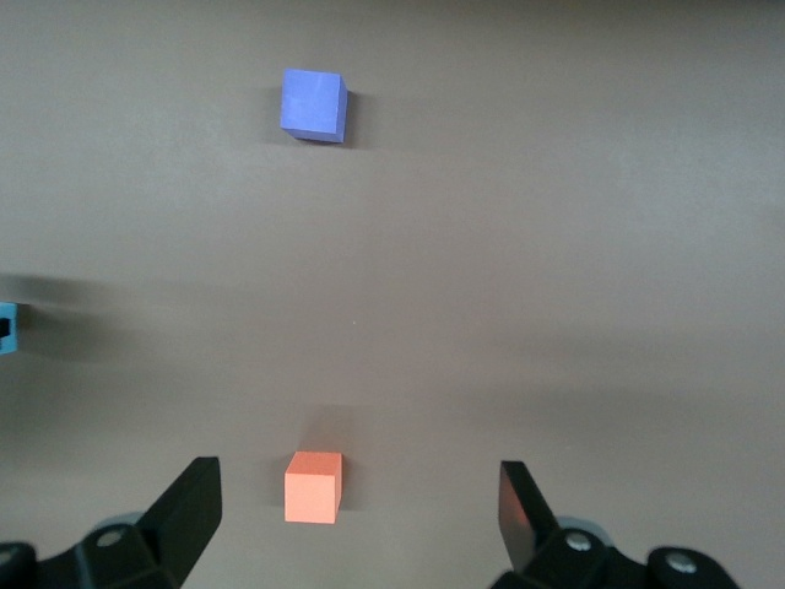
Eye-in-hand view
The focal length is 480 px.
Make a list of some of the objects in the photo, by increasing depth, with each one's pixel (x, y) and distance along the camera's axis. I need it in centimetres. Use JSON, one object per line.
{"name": "blue cube", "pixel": [314, 103], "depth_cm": 49.7}
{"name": "orange cube", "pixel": [313, 480], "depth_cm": 56.7}
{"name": "light blue plastic part", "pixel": [9, 344], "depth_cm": 57.0}

